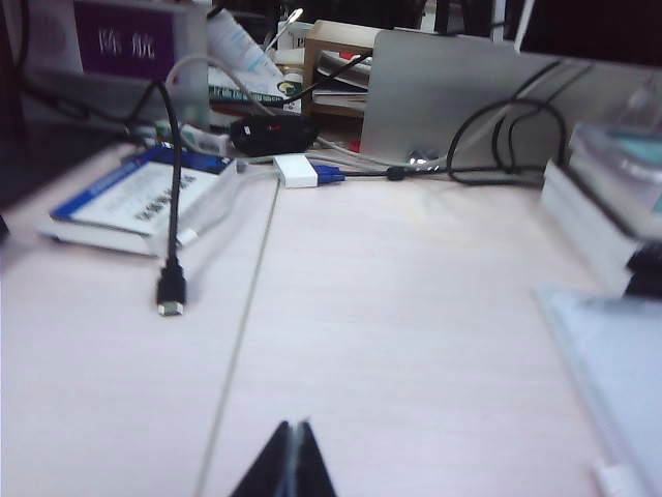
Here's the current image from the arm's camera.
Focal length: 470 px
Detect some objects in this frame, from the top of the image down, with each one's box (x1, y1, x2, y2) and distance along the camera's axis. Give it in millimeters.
black monitor: [516, 0, 662, 66]; 394 mm
purple name plate: [74, 1, 175, 81]; 541 mm
silver metal panel: [361, 31, 651, 165]; 583 mm
black adapter: [230, 115, 319, 156]; 583 mm
stack of books: [541, 125, 662, 296]; 463 mm

